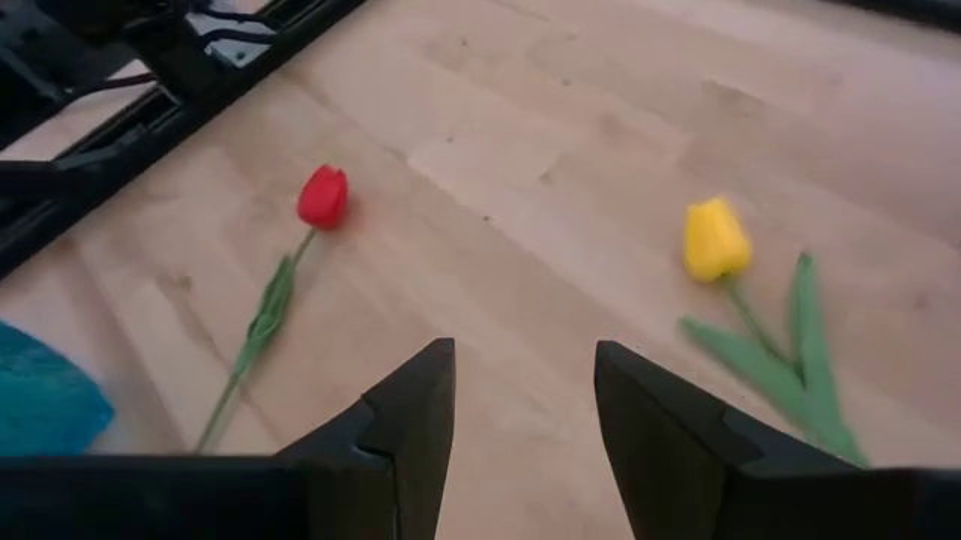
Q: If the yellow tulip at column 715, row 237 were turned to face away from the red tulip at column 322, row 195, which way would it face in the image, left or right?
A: right
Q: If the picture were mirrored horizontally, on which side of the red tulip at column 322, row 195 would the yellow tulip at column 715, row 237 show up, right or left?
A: left
